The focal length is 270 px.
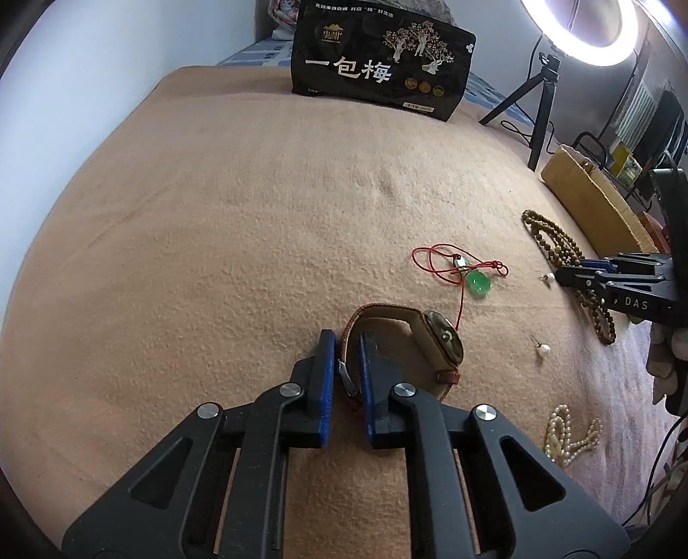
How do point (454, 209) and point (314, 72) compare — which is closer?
point (454, 209)

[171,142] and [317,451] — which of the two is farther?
[171,142]

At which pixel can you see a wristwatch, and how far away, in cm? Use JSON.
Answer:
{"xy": [443, 340], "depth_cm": 11.8}

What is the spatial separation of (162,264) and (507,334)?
0.706 ft

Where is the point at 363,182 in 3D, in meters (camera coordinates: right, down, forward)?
(0.014, -0.069, 0.196)

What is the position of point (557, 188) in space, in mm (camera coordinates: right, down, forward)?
(295, -115, 266)

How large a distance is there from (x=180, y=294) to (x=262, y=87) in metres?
0.320

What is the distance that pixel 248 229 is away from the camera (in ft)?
0.503

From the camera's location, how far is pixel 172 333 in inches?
4.37

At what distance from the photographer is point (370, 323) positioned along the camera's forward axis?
0.133 metres

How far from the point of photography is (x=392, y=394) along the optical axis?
0.077 m

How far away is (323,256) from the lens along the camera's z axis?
152mm

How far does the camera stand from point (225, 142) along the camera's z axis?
20.3 cm

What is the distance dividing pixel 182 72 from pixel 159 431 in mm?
509

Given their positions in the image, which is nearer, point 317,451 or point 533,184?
point 317,451

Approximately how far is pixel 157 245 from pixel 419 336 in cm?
16.1

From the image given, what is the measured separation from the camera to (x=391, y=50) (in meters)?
0.248

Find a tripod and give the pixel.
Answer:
(546, 99)

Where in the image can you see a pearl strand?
(563, 434)

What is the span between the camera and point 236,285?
0.132 meters
